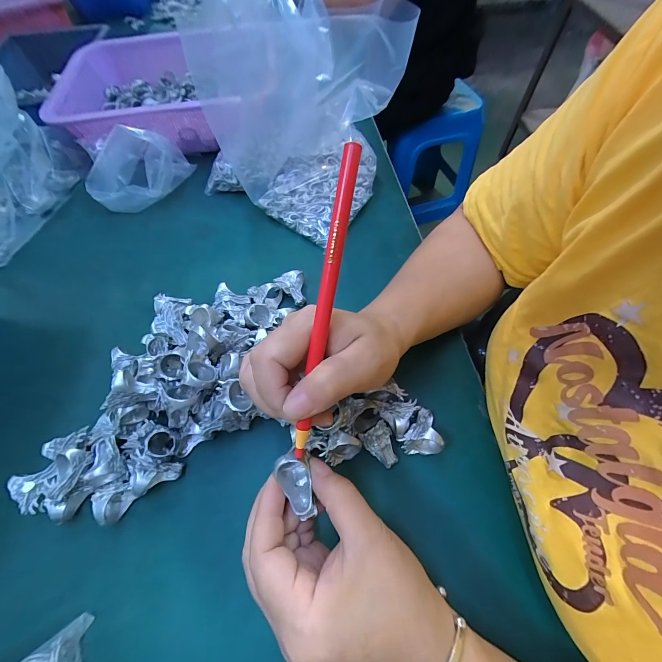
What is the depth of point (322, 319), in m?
0.163
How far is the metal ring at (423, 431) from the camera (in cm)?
25.9
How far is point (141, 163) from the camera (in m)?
0.375
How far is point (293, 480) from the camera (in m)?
0.179
